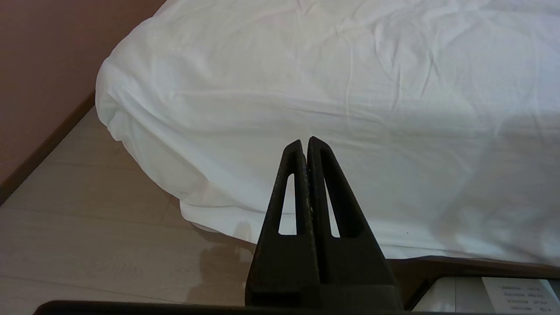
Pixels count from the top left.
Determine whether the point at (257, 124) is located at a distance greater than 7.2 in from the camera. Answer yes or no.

yes

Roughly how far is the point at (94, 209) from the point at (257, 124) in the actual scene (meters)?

about 0.822 m

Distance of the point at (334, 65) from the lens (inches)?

about 13.3 in

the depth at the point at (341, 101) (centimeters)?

about 32.4 cm

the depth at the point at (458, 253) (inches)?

about 16.7 in

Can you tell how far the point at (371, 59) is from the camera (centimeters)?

about 33.6 cm

